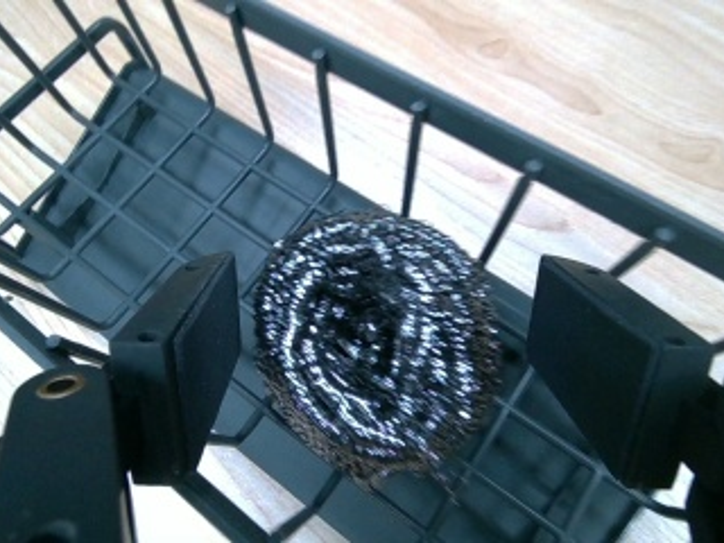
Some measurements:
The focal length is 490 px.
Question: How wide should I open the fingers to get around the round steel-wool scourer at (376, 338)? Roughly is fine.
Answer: 47 millimetres

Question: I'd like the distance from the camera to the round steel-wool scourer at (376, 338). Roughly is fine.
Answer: 95 millimetres

